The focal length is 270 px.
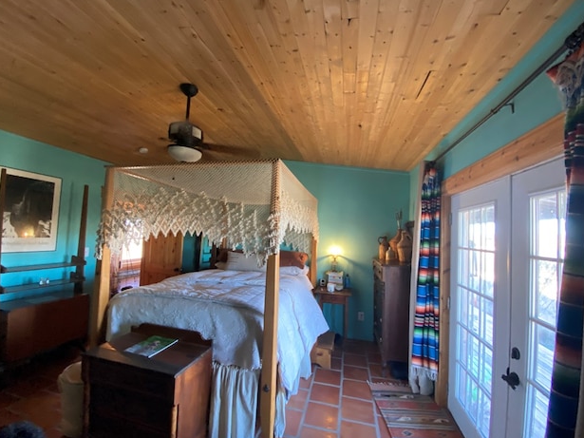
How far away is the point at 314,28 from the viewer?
1.27m

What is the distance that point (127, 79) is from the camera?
189cm

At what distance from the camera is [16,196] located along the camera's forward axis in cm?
283

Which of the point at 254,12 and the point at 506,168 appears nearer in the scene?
the point at 254,12

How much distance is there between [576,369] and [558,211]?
0.67 m

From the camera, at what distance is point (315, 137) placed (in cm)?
277

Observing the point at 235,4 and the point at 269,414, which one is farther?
the point at 269,414

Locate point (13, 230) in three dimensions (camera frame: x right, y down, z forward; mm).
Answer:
(-2898, 119, 2811)

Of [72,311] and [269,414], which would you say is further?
[72,311]

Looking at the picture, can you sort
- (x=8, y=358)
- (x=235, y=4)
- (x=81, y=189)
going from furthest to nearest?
(x=81, y=189), (x=8, y=358), (x=235, y=4)

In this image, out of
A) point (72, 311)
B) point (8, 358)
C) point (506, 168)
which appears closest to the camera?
point (506, 168)

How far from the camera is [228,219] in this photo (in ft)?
5.87

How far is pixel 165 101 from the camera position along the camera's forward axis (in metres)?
2.19

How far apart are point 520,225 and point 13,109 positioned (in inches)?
150

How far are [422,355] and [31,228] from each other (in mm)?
4197

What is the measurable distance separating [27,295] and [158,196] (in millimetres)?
2286

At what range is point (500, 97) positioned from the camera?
5.04 feet

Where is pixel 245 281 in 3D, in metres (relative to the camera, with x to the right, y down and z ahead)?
(-0.48, 0.65, 2.78)

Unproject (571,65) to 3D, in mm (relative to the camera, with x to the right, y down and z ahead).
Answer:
(924, -509, 895)

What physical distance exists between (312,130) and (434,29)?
1440 millimetres

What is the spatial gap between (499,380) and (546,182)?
3.71 ft

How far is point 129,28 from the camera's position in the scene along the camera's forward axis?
4.59 ft

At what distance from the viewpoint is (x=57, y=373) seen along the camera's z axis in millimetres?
2609
